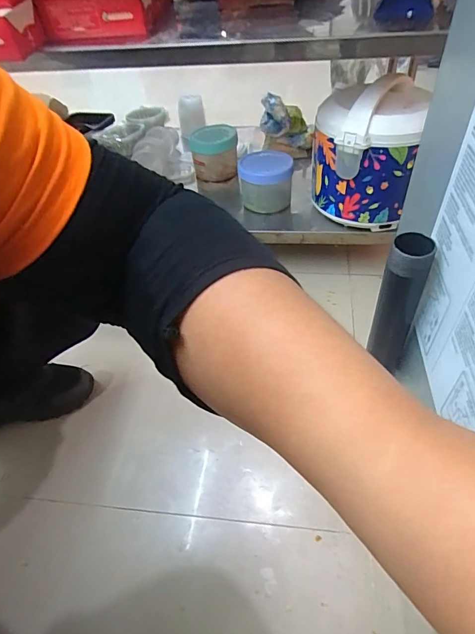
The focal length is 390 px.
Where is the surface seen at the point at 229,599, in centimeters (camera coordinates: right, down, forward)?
(-1.1, 38.4, 51.9)

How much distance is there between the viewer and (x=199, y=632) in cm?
49.8

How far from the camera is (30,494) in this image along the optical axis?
2.076ft

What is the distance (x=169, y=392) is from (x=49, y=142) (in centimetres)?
58.8

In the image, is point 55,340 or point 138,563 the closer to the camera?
point 138,563

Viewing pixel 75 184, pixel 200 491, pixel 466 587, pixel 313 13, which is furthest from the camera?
pixel 313 13

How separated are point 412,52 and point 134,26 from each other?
45.8cm

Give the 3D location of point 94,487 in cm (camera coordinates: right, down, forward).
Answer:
(-23.2, 27.9, 64.1)

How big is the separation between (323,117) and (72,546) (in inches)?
33.89

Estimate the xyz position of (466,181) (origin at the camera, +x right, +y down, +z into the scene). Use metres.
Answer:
(0.193, -0.113, 0.326)

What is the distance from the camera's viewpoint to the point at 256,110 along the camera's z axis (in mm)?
1658

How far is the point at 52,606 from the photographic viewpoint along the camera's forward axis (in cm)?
53.4

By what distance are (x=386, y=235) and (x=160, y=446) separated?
0.635 metres

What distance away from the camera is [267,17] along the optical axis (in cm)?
79.5

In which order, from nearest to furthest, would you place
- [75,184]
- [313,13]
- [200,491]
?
[75,184] < [200,491] < [313,13]

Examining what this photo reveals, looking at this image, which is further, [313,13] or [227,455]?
[313,13]

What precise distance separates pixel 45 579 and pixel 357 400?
632mm

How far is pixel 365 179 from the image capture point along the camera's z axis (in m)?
0.762

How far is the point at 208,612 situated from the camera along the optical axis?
0.512m

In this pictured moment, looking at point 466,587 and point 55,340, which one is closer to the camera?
point 466,587

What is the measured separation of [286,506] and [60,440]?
0.406 m

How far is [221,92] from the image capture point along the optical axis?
1.641 metres

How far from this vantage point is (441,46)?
24.79 inches
